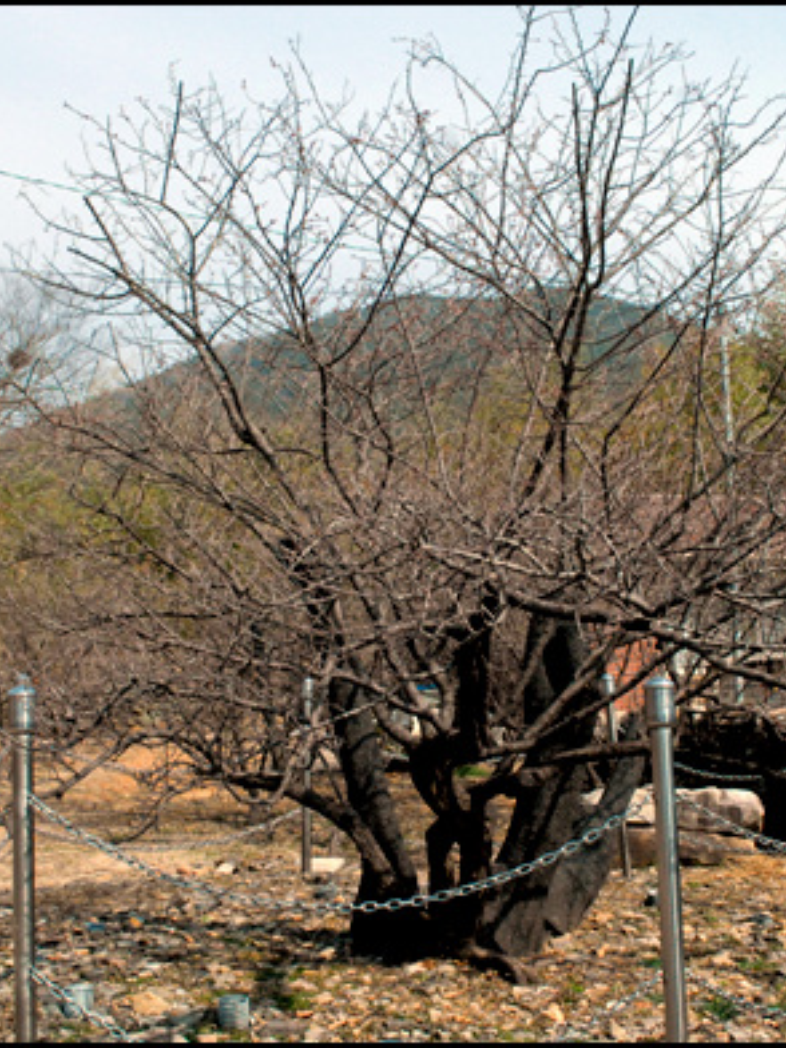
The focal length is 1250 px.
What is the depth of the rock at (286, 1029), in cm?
495.7
